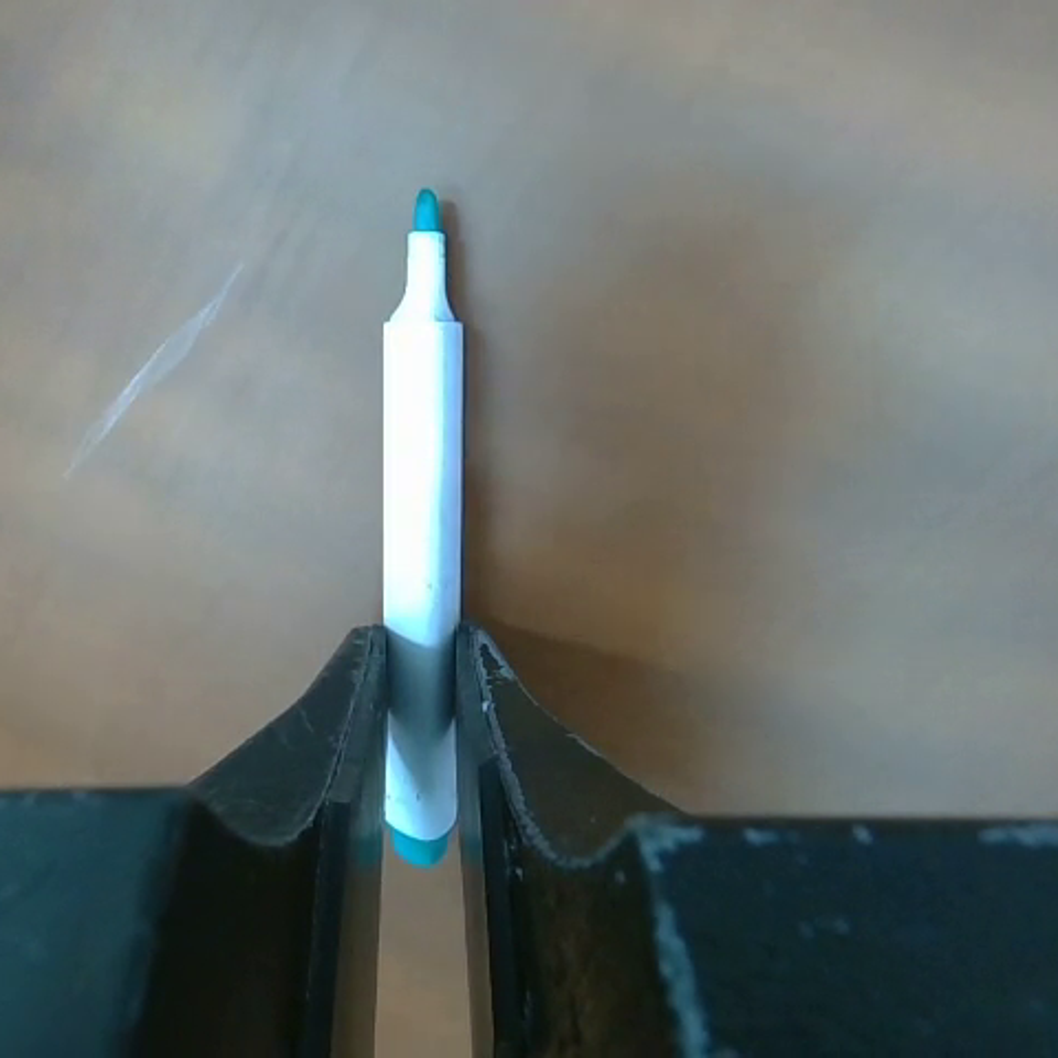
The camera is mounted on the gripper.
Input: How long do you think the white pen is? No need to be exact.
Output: 11 cm or so.
